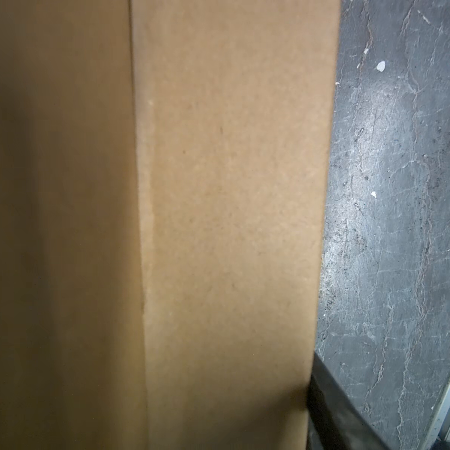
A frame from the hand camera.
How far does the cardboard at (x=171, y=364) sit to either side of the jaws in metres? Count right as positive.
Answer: -0.014
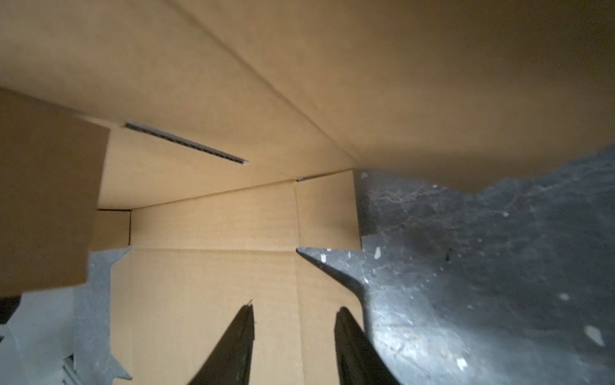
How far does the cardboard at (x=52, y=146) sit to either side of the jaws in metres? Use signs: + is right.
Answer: -0.065
